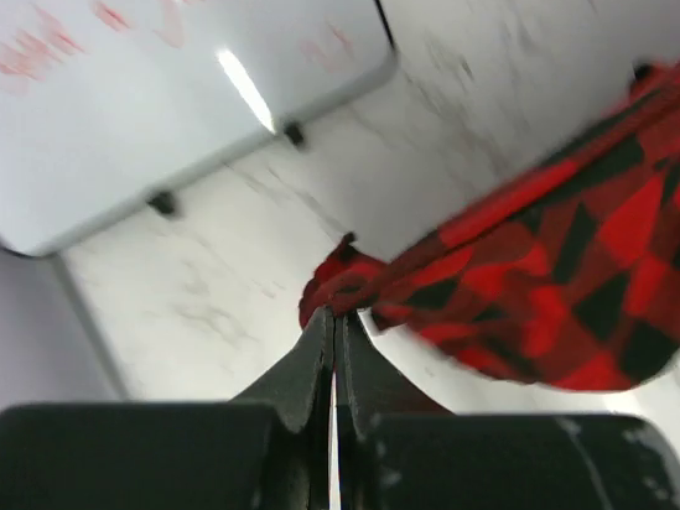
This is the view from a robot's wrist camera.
1. Guess how far the spot at column 281, row 102 is from the lens. Measure in inches.
17.6 inches.
2. Nearer to camera: the spot at column 26, row 467, or the spot at column 154, row 240?
The spot at column 26, row 467.
3. Work out how far the spot at column 359, row 73 is from the camera's viewpoint. Measure in inches.
17.6 inches.
4. How much is the distance from the spot at column 359, row 73 to the spot at column 497, row 120 in inches?
5.6 inches.
5. I'd like to know the distance between the spot at column 214, row 275 and the spot at column 232, row 381. Measure in inches.
4.3 inches.
6. How far is the spot at column 232, row 381 from me, looking through this camera in inches?
19.3 inches.
